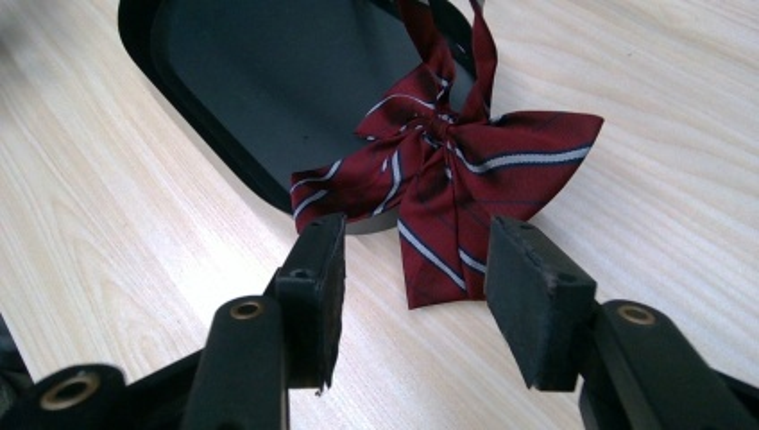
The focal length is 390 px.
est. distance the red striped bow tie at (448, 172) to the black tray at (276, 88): 15 centimetres
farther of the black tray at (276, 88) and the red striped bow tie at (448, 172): the black tray
